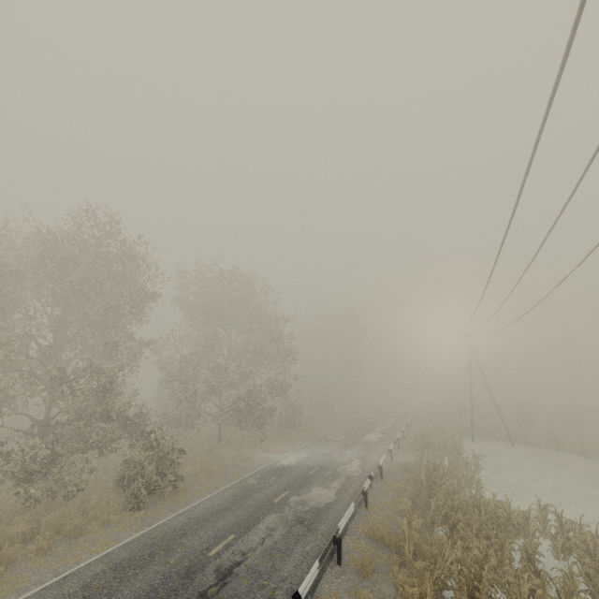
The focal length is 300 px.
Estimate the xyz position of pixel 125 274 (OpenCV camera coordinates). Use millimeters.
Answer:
(-10489, -1498, 18094)

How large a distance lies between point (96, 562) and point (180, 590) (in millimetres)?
3664

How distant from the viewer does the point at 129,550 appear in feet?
35.7

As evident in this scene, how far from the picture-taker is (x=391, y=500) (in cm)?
1655

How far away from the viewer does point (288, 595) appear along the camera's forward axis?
8945 mm

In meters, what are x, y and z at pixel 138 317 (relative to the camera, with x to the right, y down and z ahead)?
(-9.57, 1.09, 17.86)

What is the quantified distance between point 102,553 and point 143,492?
140 inches

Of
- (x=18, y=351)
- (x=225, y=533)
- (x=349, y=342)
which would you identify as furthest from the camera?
(x=349, y=342)

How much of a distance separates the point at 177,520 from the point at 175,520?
0.28ft

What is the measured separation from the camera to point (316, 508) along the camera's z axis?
14.7 meters

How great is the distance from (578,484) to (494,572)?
1922cm

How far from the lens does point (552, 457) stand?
28453 millimetres

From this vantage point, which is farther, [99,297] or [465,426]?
[465,426]

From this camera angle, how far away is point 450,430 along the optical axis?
3356cm

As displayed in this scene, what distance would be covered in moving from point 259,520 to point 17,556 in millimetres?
8639

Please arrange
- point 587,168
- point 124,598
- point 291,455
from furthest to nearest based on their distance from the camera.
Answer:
point 291,455
point 124,598
point 587,168

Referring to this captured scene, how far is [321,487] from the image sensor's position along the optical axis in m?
17.4

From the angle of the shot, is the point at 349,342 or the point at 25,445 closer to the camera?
the point at 25,445

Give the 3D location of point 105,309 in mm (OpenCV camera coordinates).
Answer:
(-10476, 530, 16156)

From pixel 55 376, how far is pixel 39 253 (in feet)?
20.6

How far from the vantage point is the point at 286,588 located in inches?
364

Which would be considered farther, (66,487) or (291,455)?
(291,455)
